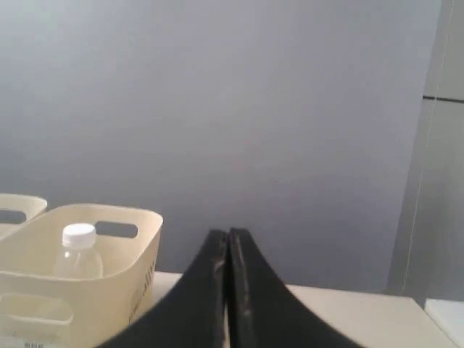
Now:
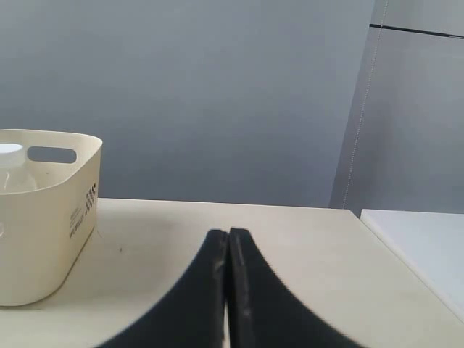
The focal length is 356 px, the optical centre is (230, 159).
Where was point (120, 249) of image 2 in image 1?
hidden
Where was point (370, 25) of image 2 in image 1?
[423, 97]
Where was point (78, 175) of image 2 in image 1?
[140, 258]
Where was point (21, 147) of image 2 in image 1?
[93, 228]
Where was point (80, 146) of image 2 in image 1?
[142, 222]
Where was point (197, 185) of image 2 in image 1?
hidden
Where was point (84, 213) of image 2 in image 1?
[142, 293]
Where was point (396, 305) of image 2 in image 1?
out of view
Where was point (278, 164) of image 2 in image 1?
[332, 238]
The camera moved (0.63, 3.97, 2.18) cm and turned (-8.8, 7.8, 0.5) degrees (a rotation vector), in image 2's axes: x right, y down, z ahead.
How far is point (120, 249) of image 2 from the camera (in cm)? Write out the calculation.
In image 1: hidden, so can't triangulate
Estimated depth ≈ 51.5 cm
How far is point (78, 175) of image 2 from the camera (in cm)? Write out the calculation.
In image 1: (140, 258)
Lens distortion: small
Corrected for the turn = (140, 258) rotated by (8.8, -7.8, -0.5) degrees = (91, 205)
Shift in y = 205 - 175 = 30 px
Pixels from centre = 205 - 159 = 46 px
Depth = (focal length × move down - pixels from centre × move ahead) / shift = (356 × 3.97 - 46 × 2.18) / 30 = (1413.32 - 100.28) / 30 = 1313.04 / 30 = 43.8 cm
